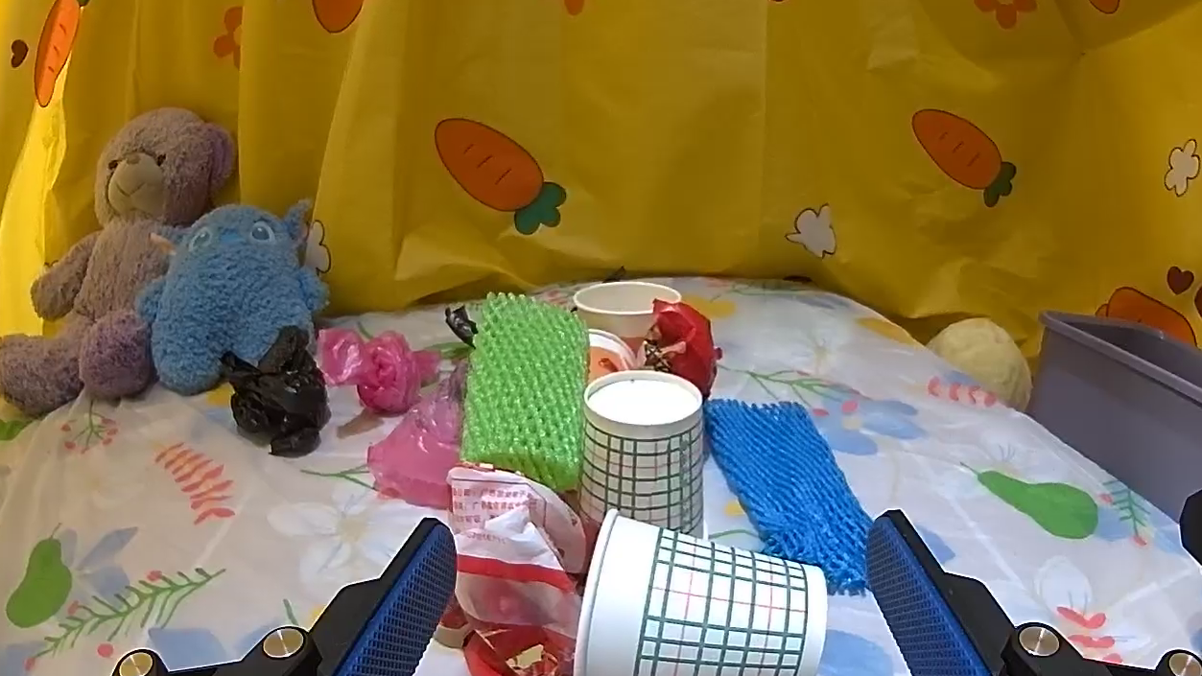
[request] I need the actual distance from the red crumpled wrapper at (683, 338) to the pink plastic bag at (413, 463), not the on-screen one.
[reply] 16.3 cm
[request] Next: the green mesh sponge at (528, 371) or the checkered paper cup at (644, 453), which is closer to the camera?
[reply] I'd say the checkered paper cup.
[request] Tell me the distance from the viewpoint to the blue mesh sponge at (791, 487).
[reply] 30.1 cm or so.
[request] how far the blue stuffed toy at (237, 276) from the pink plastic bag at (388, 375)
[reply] Around 21.9 cm.
